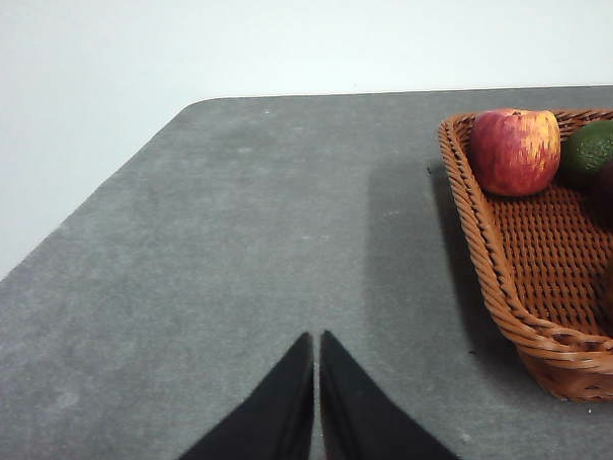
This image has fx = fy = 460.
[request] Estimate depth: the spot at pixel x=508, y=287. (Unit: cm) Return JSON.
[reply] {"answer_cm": 21.9}
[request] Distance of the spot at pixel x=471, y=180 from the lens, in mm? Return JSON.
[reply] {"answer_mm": 322}
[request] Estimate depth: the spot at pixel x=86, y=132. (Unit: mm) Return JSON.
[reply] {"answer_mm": 782}
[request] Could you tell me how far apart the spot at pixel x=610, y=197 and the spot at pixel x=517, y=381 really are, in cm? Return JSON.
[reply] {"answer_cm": 16.6}
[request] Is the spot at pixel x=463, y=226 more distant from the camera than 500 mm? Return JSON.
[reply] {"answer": false}
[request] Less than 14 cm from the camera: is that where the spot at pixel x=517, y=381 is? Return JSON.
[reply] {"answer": false}
